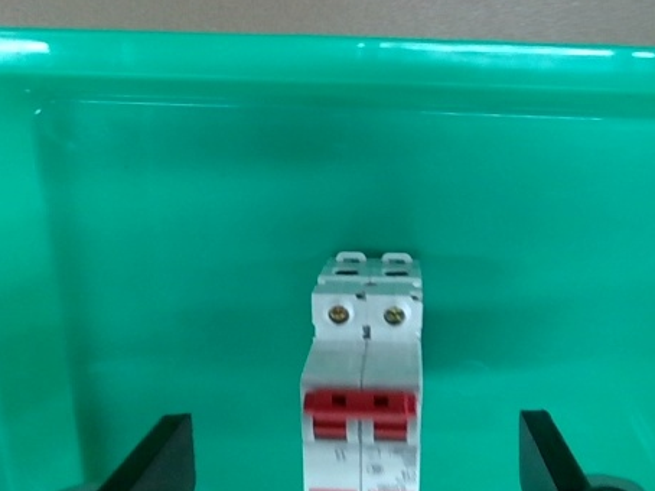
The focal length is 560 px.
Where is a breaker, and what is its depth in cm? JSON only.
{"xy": [362, 374], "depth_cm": 16.7}
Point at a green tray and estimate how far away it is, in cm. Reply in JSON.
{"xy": [622, 217], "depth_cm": 21.0}
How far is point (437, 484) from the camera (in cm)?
24.6
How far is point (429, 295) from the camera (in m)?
0.222
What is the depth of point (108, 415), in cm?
24.2
